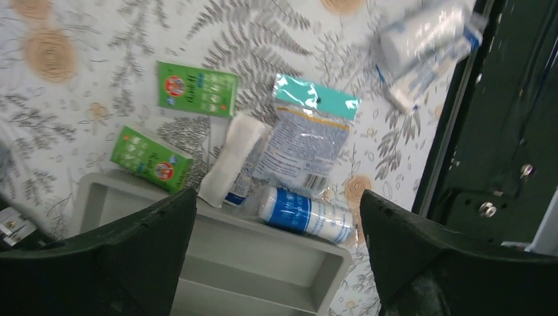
camera-to-green box at (196, 90) distance (metres): 0.219
breadth of the green box at (196, 90) (metres): 0.033
physical length of the green box at (196, 90) (metres): 0.059
